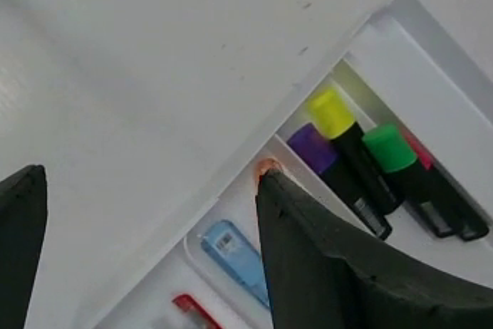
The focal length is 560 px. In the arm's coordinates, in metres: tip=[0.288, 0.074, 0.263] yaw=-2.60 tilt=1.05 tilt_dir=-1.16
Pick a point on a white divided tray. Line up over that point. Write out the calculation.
White divided tray: pixel (188, 238)
Where the gripper would land: (84, 192)
Error right in the picture ≈ 0.073 m
Error up in the picture ≈ -0.032 m
Picture right, in the arm's axes = (cos(yaw), sin(yaw)) = (cos(-2.60), sin(-2.60)) = (-0.857, -0.516)
Picture up, in the arm's axes = (-sin(yaw), cos(yaw)) = (0.516, -0.857)
Move = error right · picture right + error up · picture up = 0.073 · (-0.857, -0.516) + (-0.032) · (0.516, -0.857) = (-0.079, -0.010) m
Target = tip + move = (0.288, 0.074) + (-0.079, -0.010) = (0.209, 0.064) m
Length of the move = √((-0.079)² + (-0.010)²) = 0.080 m
Lined up already (within 0.02 m)? 0.080 ≥ 0.02, so no
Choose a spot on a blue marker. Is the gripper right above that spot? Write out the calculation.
Blue marker: pixel (234, 257)
Where the gripper would land: (84, 192)
Error right in the picture ≈ 0.103 m
Error up in the picture ≈ -0.044 m
Picture right, in the arm's axes = (cos(yaw), sin(yaw)) = (cos(-2.60), sin(-2.60)) = (-0.857, -0.516)
Picture up, in the arm's axes = (-sin(yaw), cos(yaw)) = (0.516, -0.857)
Move = error right · picture right + error up · picture up = 0.103 · (-0.857, -0.516) + (-0.044) · (0.516, -0.857) = (-0.111, -0.015) m
Target = tip + move = (0.288, 0.074) + (-0.111, -0.015) = (0.177, 0.059) m
Length of the move = √((-0.111)² + (-0.015)²) = 0.112 m
Lined up (within 0.02 m)? 0.112 ≥ 0.02, so no
